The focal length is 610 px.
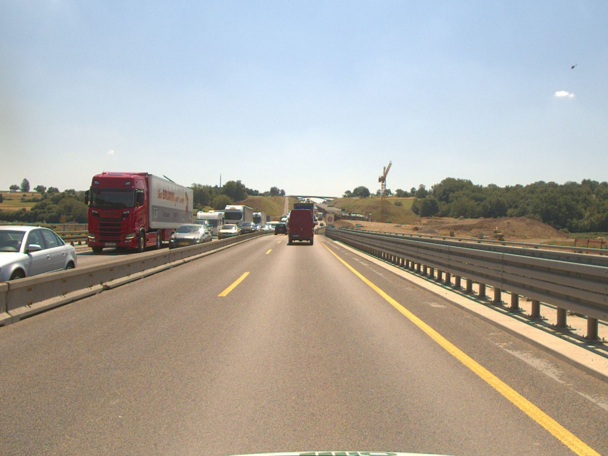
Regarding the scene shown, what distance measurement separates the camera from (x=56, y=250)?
1355cm

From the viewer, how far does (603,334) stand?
8.61m

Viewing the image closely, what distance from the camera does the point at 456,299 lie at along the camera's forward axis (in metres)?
12.7

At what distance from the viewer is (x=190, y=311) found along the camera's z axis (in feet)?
36.2

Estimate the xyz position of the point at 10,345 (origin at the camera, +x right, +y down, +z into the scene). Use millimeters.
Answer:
(-3692, 1402, 7791)

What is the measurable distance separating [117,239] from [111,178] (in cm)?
301

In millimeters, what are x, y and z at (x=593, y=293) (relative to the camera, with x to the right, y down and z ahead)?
(3675, 797, 7731)

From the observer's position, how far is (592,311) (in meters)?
7.72

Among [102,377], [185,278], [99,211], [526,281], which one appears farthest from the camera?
[99,211]

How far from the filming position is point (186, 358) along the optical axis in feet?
23.5

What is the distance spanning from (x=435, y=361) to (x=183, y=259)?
1753 centimetres

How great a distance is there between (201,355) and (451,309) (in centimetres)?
587

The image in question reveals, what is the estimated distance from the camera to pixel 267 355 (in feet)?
24.3

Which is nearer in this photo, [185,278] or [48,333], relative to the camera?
[48,333]

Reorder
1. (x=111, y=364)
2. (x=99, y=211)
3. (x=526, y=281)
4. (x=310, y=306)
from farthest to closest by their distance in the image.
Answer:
1. (x=99, y=211)
2. (x=310, y=306)
3. (x=526, y=281)
4. (x=111, y=364)

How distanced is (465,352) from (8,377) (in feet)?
17.0

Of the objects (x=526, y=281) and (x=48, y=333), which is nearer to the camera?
(x=48, y=333)

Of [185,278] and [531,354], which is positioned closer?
[531,354]

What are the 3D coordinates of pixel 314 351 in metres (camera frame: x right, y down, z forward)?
(0.13, 1.46, 7.63)

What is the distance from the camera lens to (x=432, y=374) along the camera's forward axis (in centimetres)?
655

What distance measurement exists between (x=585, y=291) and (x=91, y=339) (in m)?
6.59

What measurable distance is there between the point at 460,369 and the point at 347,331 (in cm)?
277

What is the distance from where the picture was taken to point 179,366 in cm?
676
